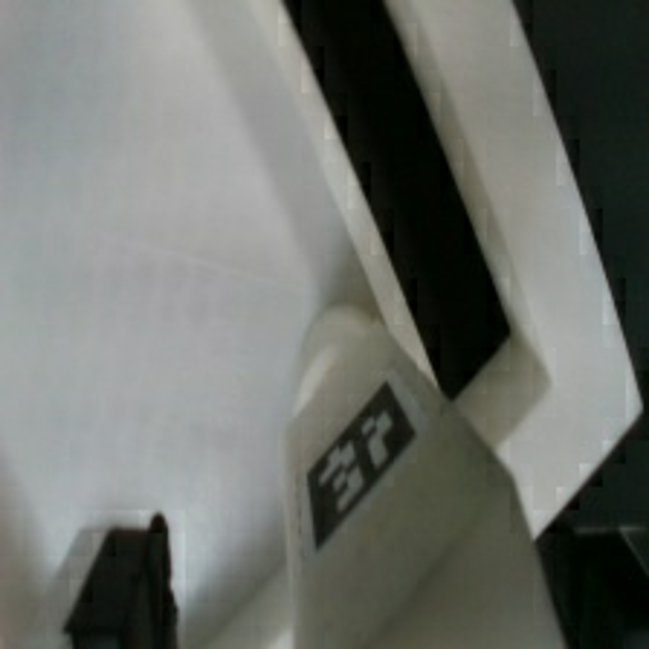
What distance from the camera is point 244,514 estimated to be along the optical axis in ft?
0.53

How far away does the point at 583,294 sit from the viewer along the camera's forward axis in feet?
0.41

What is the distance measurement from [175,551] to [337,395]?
86 millimetres

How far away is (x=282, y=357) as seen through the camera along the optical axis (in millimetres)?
153

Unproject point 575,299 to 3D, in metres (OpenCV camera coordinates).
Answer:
(0.068, -0.003, 0.126)

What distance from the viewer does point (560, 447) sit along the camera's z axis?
5.19 inches

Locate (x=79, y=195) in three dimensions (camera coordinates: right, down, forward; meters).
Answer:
(-0.079, -0.022, 0.145)

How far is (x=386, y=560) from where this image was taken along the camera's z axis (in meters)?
0.06

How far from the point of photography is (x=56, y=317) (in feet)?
0.49

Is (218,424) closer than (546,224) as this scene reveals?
No

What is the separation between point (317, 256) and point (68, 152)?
80 mm

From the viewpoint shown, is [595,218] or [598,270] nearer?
[598,270]

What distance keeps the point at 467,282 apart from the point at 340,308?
0.141 ft

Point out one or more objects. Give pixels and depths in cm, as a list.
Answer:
- panel [146, 291]: 15.0 cm

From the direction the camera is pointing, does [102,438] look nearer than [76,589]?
No

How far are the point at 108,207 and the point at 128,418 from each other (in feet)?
0.13

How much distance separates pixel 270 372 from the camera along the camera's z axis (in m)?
0.15

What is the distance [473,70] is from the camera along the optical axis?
0.385ft
